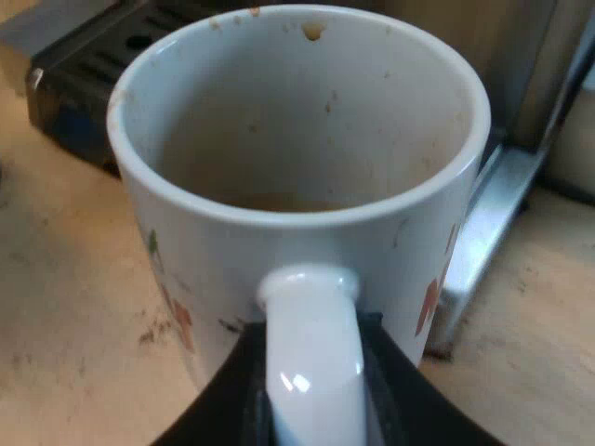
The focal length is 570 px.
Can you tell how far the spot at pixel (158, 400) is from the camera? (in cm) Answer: 31.5
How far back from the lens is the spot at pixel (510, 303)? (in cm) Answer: 35.1
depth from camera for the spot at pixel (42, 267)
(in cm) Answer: 36.8
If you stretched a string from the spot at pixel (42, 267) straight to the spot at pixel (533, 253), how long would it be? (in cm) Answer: 31.7
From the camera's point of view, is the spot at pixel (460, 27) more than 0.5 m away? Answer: nope
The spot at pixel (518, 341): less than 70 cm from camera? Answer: yep
